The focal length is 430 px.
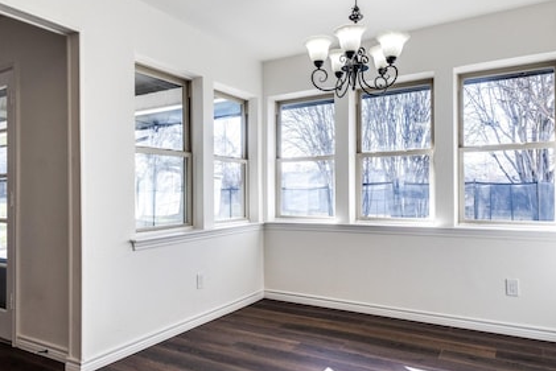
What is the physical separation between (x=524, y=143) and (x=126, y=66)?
3148 millimetres

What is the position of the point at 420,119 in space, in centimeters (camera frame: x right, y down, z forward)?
(128, -59, 395)

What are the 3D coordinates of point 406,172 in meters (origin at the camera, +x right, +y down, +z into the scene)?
(1.17, -0.12, 3.98)

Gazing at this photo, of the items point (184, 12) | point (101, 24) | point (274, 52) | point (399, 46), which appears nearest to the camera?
point (399, 46)

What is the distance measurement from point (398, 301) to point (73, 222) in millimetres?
2798

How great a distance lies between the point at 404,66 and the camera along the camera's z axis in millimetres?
3867

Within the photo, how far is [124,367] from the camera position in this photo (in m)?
2.79

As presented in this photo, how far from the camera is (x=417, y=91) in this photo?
13.0 feet

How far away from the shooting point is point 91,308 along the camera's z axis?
9.11ft

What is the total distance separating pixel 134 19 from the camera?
3.18 metres

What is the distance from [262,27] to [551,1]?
2227mm

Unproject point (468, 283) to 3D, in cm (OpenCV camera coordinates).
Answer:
(158, 82, 360)

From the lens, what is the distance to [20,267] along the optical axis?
315cm

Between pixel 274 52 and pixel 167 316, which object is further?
pixel 274 52

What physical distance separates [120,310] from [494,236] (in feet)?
9.63

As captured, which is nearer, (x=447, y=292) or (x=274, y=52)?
(x=447, y=292)

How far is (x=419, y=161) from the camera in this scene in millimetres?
3918

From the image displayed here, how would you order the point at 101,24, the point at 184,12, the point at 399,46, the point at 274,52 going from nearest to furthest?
1. the point at 399,46
2. the point at 101,24
3. the point at 184,12
4. the point at 274,52

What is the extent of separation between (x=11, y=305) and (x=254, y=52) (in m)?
3.14

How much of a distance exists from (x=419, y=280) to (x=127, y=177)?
8.53 ft

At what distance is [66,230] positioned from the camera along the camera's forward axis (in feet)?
9.40

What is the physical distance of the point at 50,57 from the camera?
2.99 metres

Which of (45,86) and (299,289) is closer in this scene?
(45,86)
